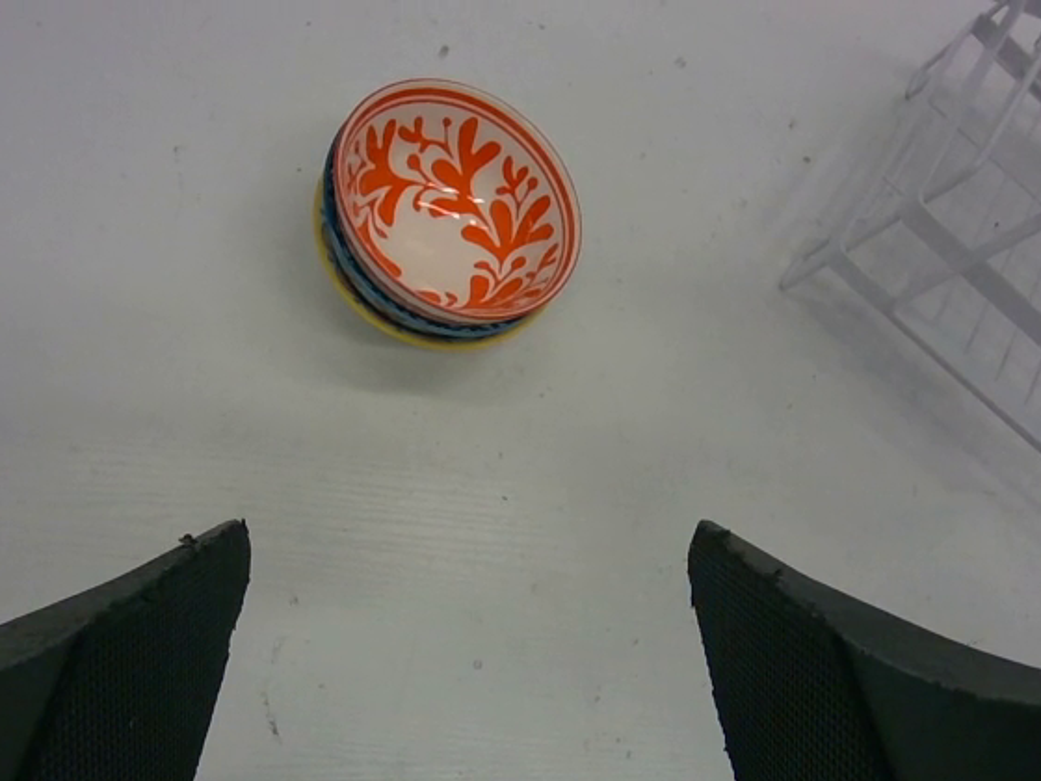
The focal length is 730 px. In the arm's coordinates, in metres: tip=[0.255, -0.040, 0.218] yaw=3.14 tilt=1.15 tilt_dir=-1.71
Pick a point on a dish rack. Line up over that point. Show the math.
Dish rack: at (991, 242)
Going straight down, the gripper lands at: (351, 625)
Gap right in the picture ≈ 0.282 m
Gap up in the picture ≈ 0.176 m
Picture right, in the arm's axes = (cos(yaw), sin(yaw)) = (cos(3.14), sin(3.14)) = (-1.000, 0.002)
Picture up, in the arm's axes = (-sin(yaw), cos(yaw)) = (-0.002, -1.000)
Move = gap right · picture right + gap up · picture up = 0.282 · (-1.000, 0.002) + 0.176 · (-0.002, -1.000) = (-0.282, -0.175) m
New position = tip + move = (0.255, -0.040) + (-0.282, -0.175) = (-0.027, -0.215) m
Length of the move = √((-0.282)² + (-0.175)²) = 0.332 m
Lined up before moving (within 0.02 m)? 0.332 ≥ 0.02, so no
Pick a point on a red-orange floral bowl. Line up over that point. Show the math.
Red-orange floral bowl: at (458, 205)
Going straight down, the gripper lands at: (351, 625)
Gap right in the picture ≈ 0.037 m
Gap up in the picture ≈ 0.203 m
Picture right, in the arm's axes = (cos(yaw), sin(yaw)) = (cos(3.14), sin(3.14)) = (-1.000, 0.002)
Picture up, in the arm's axes = (-sin(yaw), cos(yaw)) = (-0.002, -1.000)
Move = gap right · picture right + gap up · picture up = 0.037 · (-1.000, 0.002) + 0.203 · (-0.002, -1.000) = (-0.037, -0.203) m
New position = tip + move = (0.255, -0.040) + (-0.037, -0.203) = (0.218, -0.243) m
Length of the move = √((-0.037)² + (-0.203)²) = 0.206 m
Lined up before moving (within 0.02 m)? 0.206 ≥ 0.02, so no
